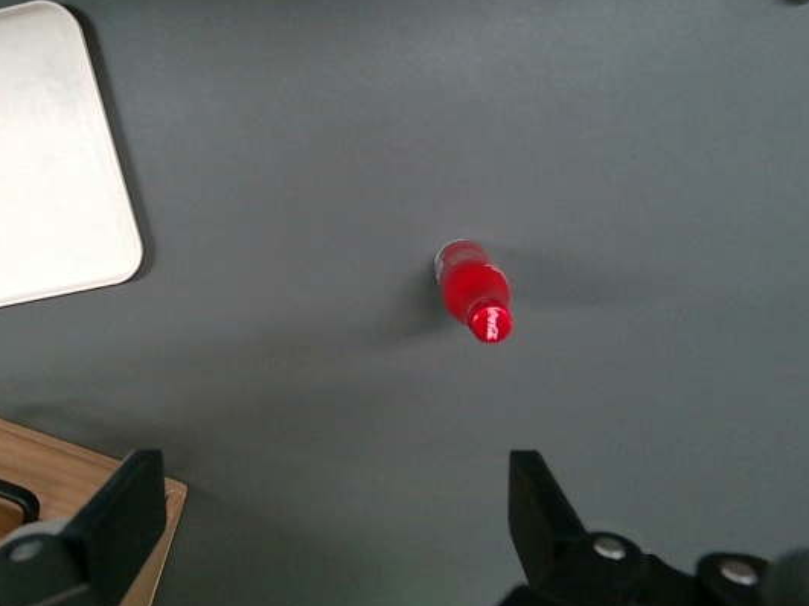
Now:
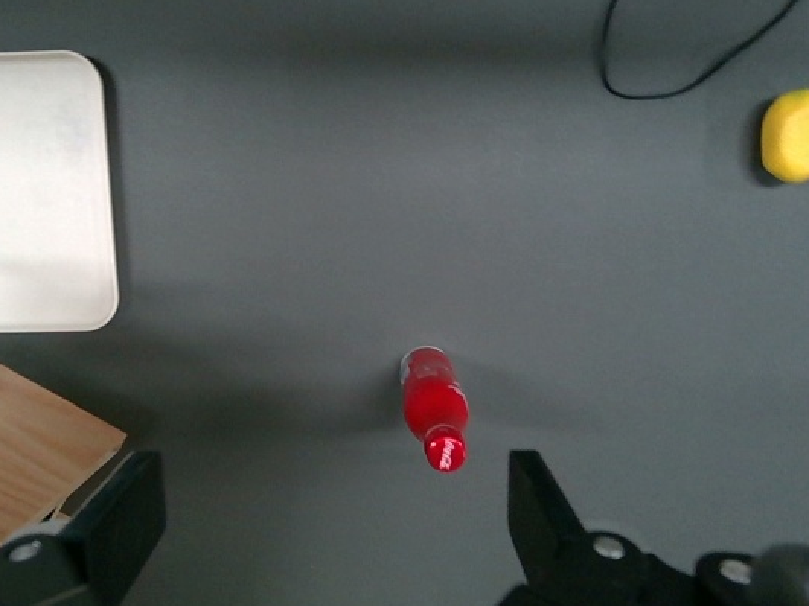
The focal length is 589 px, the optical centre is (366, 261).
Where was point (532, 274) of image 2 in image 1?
[555, 146]
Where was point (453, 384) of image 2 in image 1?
[489, 263]
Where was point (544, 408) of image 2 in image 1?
[589, 283]
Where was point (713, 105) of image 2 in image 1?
out of view
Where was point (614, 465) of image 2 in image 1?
[671, 329]
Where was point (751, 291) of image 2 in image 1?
[794, 122]
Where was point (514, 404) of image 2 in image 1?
[557, 284]
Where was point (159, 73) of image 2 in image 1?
[135, 7]
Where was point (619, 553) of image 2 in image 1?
on the gripper
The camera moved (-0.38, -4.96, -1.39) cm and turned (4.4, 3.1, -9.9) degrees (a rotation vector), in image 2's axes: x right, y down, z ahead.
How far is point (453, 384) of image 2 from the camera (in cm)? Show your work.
Match in image 1: (489, 263)
Lens distortion: small
Corrected for the turn = (489, 263) rotated by (-4.4, -3.1, 9.9) degrees = (451, 326)
Disparity in y = 326 − 384 = -58 px
Pixels from centre = 326 − 261 = 65 px
Depth = (focal length × move down − pixels from centre × move ahead) ÷ disparity = (589 × (-4.96) − 65 × (-1.39)) ÷ (-58) = (-2921.44 − (-90.35)) ÷ (-58) = -2831.09 ÷ (-58) = 48.8 cm
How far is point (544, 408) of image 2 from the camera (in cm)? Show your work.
Match in image 1: (589, 283)
Lens distortion: small
Corrected for the turn = (589, 283) rotated by (-4.4, -3.1, 9.9) degrees = (544, 362)
Disparity in y = 362 − 408 = -46 px
Pixels from centre = 362 − 261 = 101 px
Depth = (focal length × move down − pixels from centre × move ahead) ÷ disparity = (589 × (-4.96) − 101 × (-1.39)) ÷ (-46) = (-2921.44 − (-140.39)) ÷ (-46) = -2781.05 ÷ (-46) = 60.5 cm
